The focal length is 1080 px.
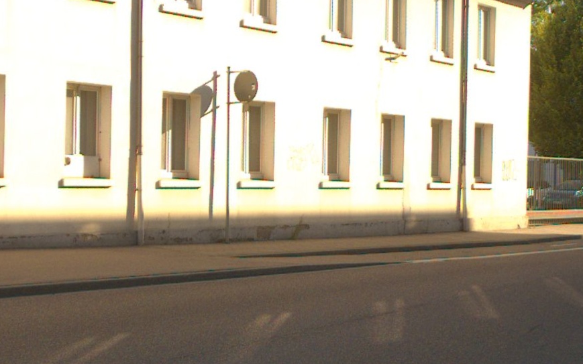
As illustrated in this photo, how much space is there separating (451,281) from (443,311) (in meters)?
3.35

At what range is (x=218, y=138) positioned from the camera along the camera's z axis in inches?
816

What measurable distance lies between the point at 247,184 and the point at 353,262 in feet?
14.1

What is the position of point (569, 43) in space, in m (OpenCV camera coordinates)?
(9.50, -4.50, 36.87)

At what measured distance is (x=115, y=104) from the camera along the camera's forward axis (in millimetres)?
18710

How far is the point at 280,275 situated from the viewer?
15.8 m

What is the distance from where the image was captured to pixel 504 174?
98.1ft

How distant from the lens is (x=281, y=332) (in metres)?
10.6

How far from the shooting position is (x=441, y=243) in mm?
23799

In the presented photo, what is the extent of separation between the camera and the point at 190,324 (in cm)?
1081

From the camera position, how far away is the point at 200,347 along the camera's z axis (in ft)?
30.9

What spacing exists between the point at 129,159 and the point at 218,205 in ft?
8.15

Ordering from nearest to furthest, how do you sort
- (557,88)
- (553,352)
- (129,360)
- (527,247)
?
(129,360) → (553,352) → (527,247) → (557,88)

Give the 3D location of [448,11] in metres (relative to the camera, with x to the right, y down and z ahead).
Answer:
(4.02, -4.15, 27.70)

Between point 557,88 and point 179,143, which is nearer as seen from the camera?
point 179,143

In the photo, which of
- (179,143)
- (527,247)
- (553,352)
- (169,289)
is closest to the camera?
(553,352)

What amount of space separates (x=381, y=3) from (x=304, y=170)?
4.65m

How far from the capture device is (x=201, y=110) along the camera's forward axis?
20.4 m

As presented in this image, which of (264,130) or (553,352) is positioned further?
(264,130)

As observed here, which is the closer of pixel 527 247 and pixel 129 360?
pixel 129 360

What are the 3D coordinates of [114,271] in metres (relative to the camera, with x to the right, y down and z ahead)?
(-2.36, 1.13, 14.43)

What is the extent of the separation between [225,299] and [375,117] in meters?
12.7

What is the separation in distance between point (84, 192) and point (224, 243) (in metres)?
3.54
